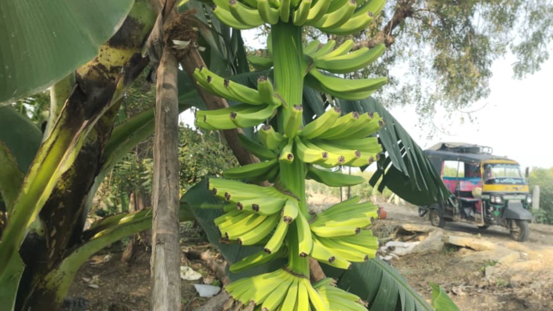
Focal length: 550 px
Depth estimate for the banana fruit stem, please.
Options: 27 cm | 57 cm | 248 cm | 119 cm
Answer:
119 cm
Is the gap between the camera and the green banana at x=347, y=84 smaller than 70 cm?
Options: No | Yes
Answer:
No
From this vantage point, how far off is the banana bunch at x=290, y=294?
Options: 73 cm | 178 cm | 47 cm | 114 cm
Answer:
114 cm
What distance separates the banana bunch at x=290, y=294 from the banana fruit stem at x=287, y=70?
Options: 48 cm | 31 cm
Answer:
48 cm
